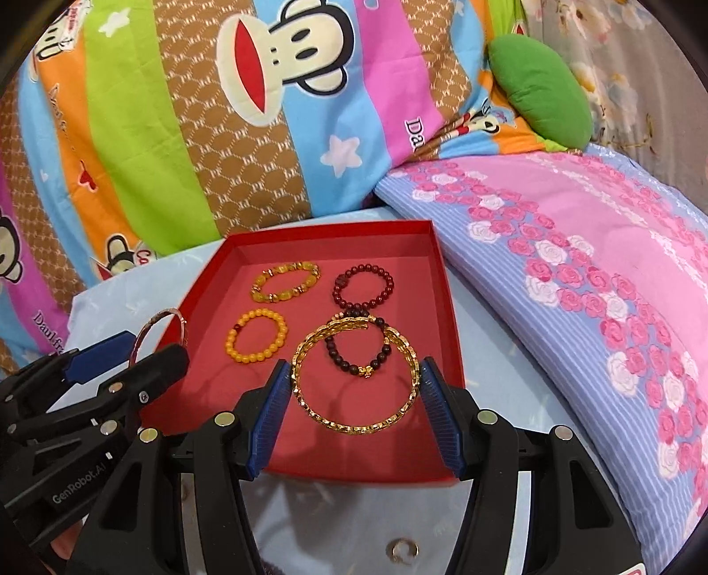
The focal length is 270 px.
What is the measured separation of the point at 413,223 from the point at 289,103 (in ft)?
0.746

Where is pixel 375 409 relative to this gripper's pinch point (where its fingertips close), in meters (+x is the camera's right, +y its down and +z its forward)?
(0.013, 0.045, 0.058)

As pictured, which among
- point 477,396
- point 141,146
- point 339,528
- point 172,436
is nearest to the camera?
point 172,436

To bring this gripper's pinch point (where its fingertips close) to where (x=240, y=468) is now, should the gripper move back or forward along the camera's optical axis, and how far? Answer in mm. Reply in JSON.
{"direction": "back", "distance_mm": 68}

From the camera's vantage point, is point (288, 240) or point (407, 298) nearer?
point (407, 298)

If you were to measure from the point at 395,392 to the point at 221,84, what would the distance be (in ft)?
1.314

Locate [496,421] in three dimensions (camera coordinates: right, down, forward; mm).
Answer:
(44, 38, 70)

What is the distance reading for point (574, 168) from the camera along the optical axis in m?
0.376

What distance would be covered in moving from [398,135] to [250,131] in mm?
216

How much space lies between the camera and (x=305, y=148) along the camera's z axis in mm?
319

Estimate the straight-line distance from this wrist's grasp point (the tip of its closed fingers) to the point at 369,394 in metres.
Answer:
0.078

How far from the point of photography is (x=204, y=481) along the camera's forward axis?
0.049 metres

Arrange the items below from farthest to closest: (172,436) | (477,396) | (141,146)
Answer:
(141,146) → (477,396) → (172,436)

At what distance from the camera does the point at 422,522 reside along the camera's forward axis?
0.125m

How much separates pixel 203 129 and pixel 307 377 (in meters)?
0.331

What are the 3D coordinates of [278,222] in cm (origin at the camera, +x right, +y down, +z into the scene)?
(-10.9, -10.7, 37.2)

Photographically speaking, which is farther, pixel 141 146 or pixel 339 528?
pixel 141 146

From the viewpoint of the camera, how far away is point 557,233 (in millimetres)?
245

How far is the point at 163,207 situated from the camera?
1.026 feet

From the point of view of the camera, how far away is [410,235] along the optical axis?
11.20 inches

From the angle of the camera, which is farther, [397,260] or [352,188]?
[352,188]

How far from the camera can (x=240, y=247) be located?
315mm

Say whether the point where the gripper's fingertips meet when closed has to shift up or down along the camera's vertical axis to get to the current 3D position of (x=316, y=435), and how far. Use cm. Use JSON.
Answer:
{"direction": "down", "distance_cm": 6.3}

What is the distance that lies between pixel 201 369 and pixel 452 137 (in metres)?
0.506

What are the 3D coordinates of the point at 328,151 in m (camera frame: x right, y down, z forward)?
(-0.036, -0.198, 0.332)

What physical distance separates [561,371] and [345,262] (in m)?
0.245

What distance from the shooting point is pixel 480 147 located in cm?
41.4
